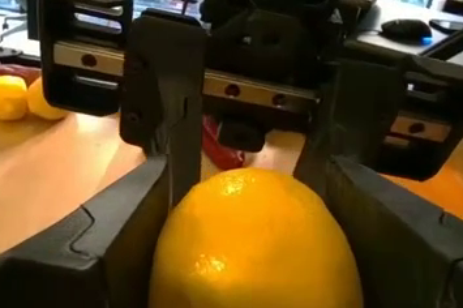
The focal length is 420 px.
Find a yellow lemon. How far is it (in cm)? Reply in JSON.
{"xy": [254, 270], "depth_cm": 7.2}
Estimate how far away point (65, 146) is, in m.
0.480
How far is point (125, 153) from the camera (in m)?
0.487
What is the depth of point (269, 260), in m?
0.073
